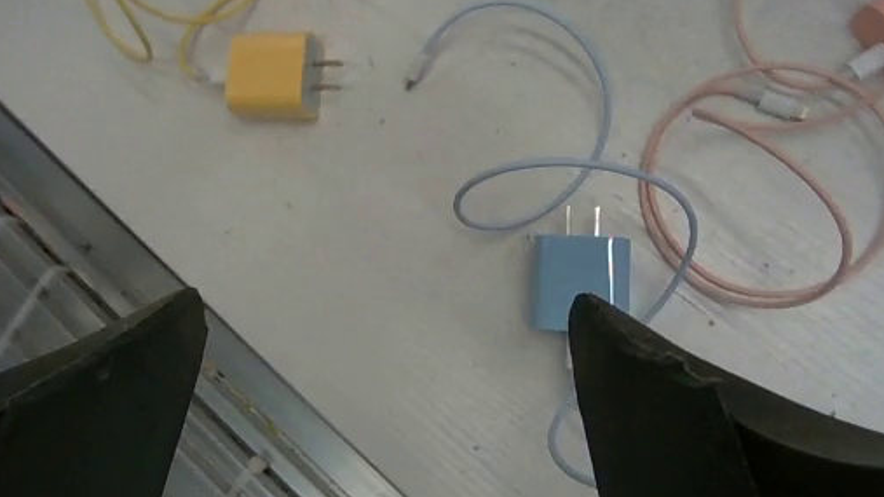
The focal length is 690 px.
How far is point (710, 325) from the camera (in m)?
0.30
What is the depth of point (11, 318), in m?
0.40
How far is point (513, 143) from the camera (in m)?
0.33
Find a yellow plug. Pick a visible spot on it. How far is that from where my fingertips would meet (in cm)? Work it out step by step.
Where the fingertips would meet: at (384, 306), depth ~ 14.9 cm
Yellow plug: at (276, 70), depth ~ 34.1 cm
Forward = object depth - fingertip depth = 34.1 - 14.9 = 19.2 cm
Right of the fingertips ~ -6.2 cm
Down from the fingertips ~ -9.6 cm
Distance = sqrt(forward**2 + right**2 + down**2) = sqrt(19.2**2 + (-6.2)**2 + (-9.6)**2) = 22.3 cm
